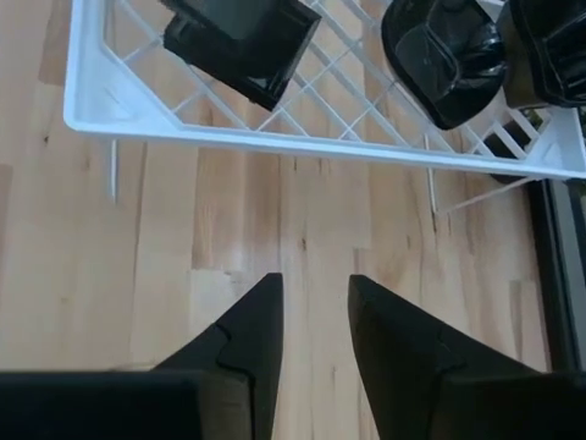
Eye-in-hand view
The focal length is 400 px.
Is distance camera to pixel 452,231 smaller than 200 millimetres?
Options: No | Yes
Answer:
No
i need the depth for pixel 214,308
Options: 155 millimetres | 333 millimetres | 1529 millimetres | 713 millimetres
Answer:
333 millimetres
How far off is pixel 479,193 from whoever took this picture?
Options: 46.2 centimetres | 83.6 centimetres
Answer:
46.2 centimetres
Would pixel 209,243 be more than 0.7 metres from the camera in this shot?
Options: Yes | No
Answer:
No
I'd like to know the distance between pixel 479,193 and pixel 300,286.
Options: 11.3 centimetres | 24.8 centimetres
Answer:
24.8 centimetres
